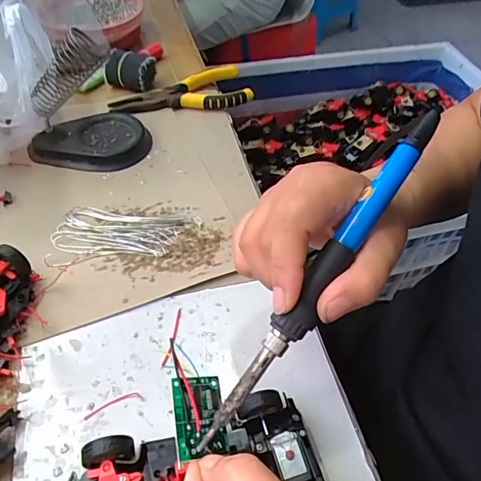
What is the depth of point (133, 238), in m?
0.380
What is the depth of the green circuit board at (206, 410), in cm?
22.9
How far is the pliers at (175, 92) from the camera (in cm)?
49.5
